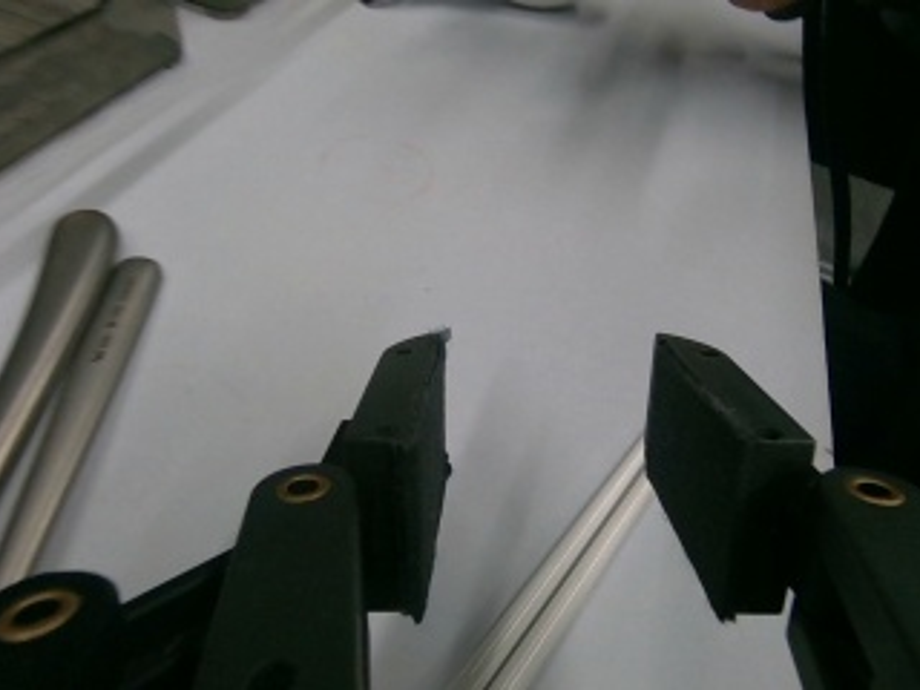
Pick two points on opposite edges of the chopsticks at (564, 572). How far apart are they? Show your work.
Actual size: about 1.3 cm
Edges: (544, 558), (591, 591)
Size in pixels = sqrt((591 - 544)^2 + (591 - 558)^2) = 57 px
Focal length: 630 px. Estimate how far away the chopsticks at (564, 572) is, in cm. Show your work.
Depth = focal length * actual size / size in pixels = 630 * 1.3 / 57 = 14.4 cm
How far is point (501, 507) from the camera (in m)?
0.153
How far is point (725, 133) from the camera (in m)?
0.290
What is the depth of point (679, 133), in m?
0.282
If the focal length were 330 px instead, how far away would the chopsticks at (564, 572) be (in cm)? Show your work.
Depth = focal length * actual size / size in pixels = 330 * 1.3 / 57 = 7.5 cm
